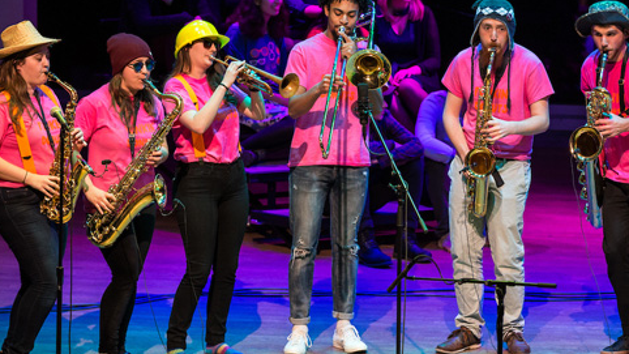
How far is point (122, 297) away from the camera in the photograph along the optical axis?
1051 centimetres

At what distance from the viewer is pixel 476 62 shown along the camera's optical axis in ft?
37.2

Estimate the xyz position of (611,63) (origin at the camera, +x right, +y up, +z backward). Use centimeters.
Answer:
(149, 57, -1128)

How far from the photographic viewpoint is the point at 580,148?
1090 centimetres

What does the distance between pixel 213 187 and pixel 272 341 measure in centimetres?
136

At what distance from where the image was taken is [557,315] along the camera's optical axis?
13147mm

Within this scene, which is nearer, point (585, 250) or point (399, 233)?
point (399, 233)

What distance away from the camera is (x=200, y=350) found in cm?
1159

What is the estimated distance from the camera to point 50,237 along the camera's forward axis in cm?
1009

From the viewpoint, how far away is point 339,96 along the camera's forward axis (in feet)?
37.1

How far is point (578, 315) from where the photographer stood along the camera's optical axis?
13131 millimetres

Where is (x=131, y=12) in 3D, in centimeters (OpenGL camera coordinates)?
(-149, 133, -1824)

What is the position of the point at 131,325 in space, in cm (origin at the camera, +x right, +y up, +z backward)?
(-102, -83, -1255)

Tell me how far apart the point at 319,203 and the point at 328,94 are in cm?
60

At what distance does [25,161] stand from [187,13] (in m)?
8.47

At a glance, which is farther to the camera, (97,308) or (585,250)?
(585,250)

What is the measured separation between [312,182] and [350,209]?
302 mm

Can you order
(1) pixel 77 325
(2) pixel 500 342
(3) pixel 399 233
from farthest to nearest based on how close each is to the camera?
(1) pixel 77 325 → (3) pixel 399 233 → (2) pixel 500 342

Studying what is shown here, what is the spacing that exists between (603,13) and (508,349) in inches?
70.2

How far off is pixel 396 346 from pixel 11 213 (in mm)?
2115

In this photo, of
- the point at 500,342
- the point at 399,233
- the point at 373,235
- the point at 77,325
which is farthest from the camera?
the point at 373,235

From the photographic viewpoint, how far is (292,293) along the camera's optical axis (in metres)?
11.5

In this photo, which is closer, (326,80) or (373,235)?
(326,80)
